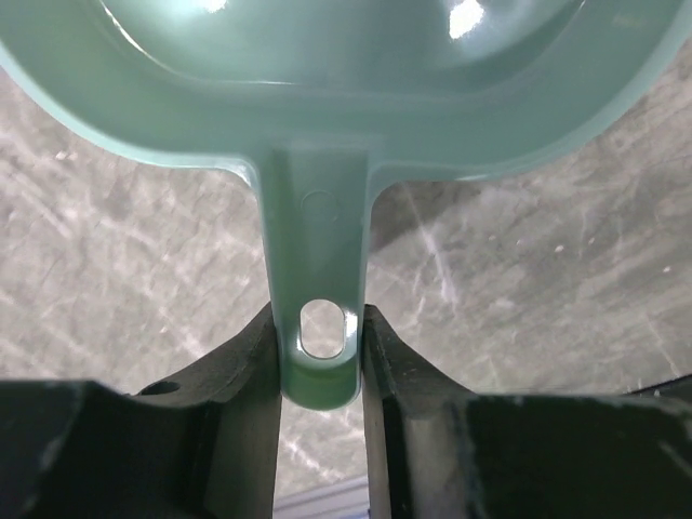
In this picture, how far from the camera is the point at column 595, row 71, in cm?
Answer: I'd say 8.9 cm.
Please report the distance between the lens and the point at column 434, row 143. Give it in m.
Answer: About 0.097 m from the camera.
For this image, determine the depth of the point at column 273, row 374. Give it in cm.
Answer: Roughly 10.8 cm from the viewpoint.
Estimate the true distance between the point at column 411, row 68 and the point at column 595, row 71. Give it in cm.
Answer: Somewhere around 4.2 cm.
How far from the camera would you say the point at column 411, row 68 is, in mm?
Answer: Approximately 108 mm.
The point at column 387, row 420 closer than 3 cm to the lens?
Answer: No
